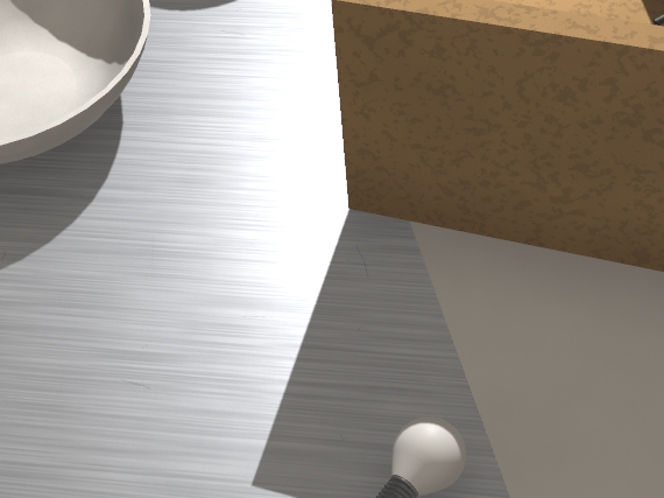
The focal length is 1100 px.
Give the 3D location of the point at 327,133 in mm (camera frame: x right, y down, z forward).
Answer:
(-2, -56, 532)

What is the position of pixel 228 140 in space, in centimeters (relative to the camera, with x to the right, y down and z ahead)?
(-5.0, -5.2, 53.3)

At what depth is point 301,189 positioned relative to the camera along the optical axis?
1.677 feet

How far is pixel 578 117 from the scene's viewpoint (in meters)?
0.415

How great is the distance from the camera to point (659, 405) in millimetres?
430

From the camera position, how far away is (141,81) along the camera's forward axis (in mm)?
564

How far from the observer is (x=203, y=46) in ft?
1.893

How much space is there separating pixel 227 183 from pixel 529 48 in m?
0.174

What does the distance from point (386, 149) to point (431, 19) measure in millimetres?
77

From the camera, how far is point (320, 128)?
0.534m

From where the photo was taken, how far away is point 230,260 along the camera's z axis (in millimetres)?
488

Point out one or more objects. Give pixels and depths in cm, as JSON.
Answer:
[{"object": "bulb", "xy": [421, 464], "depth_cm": 39.6}, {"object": "bowl", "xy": [2, 47], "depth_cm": 58.0}]

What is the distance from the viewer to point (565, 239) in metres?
0.472

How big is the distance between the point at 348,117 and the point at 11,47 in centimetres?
22.2

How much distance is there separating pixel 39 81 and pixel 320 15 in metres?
0.150

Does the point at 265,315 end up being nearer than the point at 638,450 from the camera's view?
No
